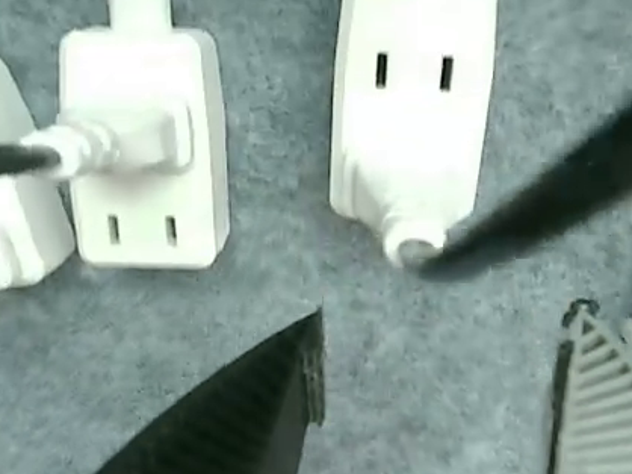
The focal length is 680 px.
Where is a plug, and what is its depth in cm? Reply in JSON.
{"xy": [418, 14], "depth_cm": 12.1}
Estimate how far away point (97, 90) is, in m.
0.13
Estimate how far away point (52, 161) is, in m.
0.09
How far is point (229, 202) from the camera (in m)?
0.16
